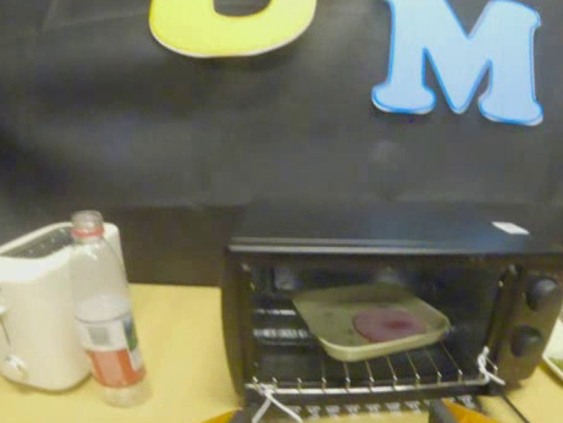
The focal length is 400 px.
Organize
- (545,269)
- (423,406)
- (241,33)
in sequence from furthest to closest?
1. (241,33)
2. (423,406)
3. (545,269)

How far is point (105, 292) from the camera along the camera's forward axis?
0.348 meters

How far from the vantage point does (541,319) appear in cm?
33.2

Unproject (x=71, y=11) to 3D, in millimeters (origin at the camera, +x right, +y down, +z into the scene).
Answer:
(-434, -458, 605)

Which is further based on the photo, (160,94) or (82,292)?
(160,94)

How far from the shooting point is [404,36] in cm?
62.6

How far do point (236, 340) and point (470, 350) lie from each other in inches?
10.44

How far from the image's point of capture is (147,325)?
0.569 metres

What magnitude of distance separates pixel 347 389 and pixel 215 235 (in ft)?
1.360

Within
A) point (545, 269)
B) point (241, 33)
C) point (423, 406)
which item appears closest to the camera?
point (545, 269)

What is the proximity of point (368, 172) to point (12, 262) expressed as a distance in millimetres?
568

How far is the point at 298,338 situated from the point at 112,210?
446mm

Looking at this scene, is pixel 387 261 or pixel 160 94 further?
pixel 160 94

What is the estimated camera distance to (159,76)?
2.088 feet

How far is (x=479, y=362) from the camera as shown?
0.355 metres

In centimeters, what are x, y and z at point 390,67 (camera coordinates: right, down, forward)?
(18.6, -29.5, 63.8)

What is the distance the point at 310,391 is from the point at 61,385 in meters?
0.310

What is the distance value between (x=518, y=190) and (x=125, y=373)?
739 mm

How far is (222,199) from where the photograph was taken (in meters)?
0.685

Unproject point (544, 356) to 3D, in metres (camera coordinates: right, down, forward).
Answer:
(0.342, 0.213, 0.395)

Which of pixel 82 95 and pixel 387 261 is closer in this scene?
pixel 387 261

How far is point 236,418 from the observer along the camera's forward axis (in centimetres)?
12.9

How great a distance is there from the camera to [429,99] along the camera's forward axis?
25.30 inches
